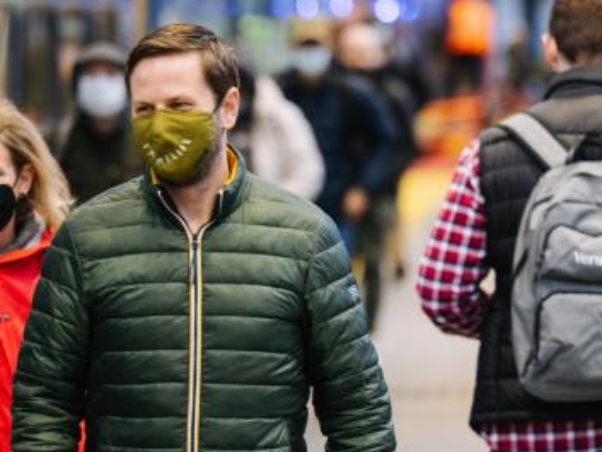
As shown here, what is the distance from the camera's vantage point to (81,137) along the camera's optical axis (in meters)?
10.1

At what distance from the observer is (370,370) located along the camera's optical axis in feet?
15.2

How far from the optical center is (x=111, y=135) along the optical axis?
10.1 m

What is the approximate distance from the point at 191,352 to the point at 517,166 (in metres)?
1.57

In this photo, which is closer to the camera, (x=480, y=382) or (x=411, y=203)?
(x=480, y=382)

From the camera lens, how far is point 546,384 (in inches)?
217

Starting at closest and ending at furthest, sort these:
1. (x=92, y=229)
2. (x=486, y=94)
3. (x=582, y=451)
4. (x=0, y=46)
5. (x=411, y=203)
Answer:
1. (x=92, y=229)
2. (x=582, y=451)
3. (x=0, y=46)
4. (x=411, y=203)
5. (x=486, y=94)

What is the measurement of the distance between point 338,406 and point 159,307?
0.40m

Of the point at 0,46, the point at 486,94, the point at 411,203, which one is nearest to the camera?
the point at 0,46

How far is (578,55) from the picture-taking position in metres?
5.93

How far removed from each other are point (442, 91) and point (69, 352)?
136ft

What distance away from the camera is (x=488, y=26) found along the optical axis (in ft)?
179

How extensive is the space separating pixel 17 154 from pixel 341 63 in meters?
9.31

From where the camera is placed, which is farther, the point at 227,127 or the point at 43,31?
the point at 43,31

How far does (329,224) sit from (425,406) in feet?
27.8

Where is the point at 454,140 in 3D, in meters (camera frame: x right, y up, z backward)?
(2.50, 1.39, -40.34)

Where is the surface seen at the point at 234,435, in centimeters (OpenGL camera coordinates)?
(-12, -38, -444)

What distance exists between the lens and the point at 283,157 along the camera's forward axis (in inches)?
471

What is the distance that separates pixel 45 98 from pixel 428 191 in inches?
701

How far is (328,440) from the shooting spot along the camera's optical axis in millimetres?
4699

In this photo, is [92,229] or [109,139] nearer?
[92,229]

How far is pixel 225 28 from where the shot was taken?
1975 cm

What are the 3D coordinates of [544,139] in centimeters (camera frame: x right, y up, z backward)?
(57, 20, -578)
